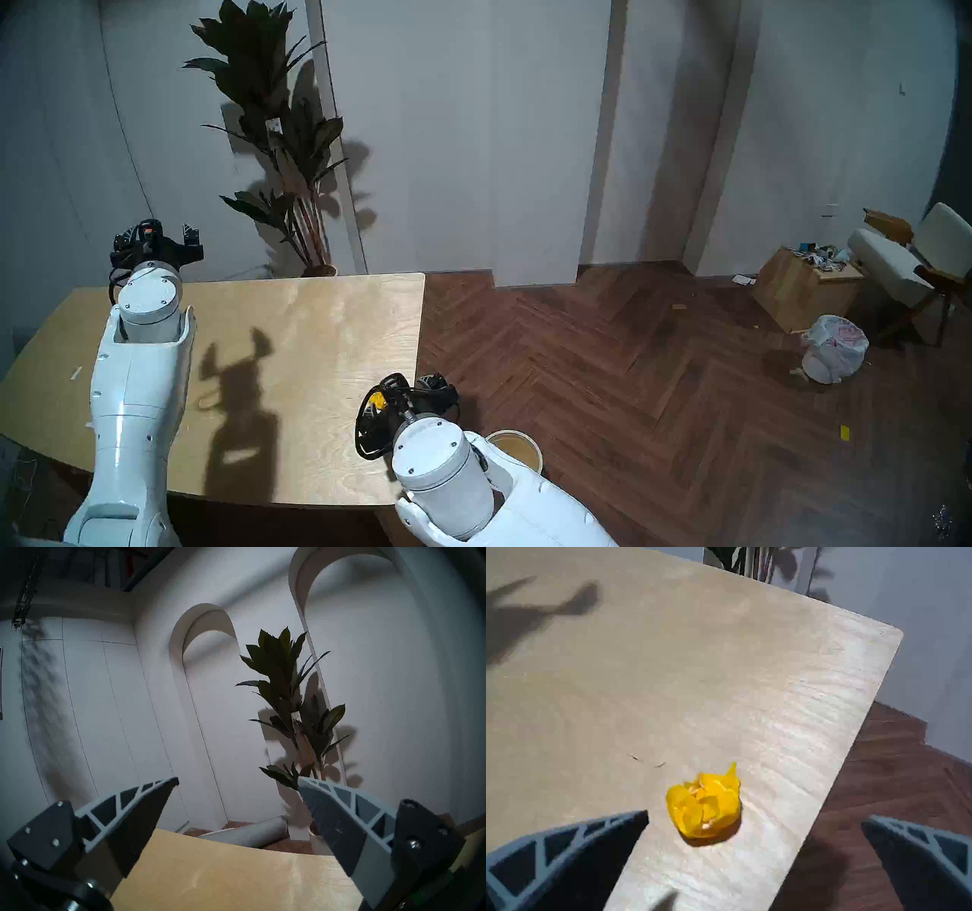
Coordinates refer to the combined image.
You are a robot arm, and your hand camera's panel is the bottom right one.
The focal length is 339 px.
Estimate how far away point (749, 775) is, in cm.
21.9
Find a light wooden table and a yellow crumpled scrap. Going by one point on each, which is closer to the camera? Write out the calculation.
Light wooden table: pixel (603, 691), depth ≈ 26.4 cm
Yellow crumpled scrap: pixel (705, 807), depth ≈ 17.0 cm
Compare the depths: 17.0 < 26.4
Closer to the camera: yellow crumpled scrap
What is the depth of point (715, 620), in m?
0.395
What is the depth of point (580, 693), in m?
0.259
